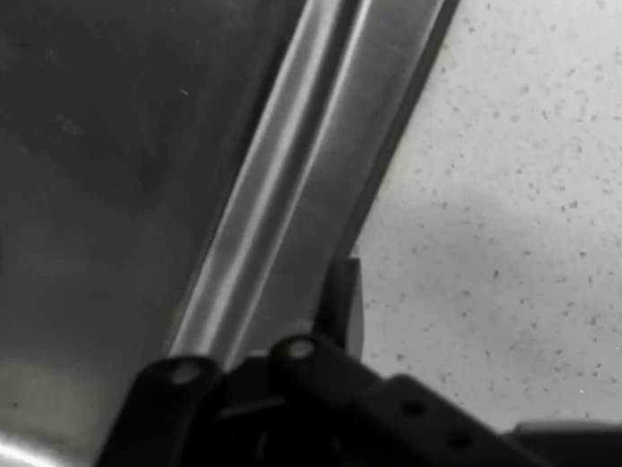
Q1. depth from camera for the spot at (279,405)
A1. It's roughly 0.111 m from the lens.

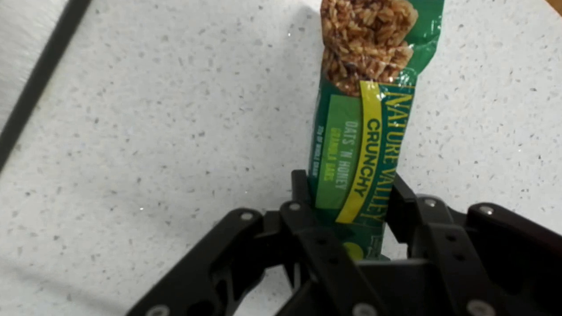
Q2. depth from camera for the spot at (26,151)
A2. It's roughly 0.163 m from the lens.

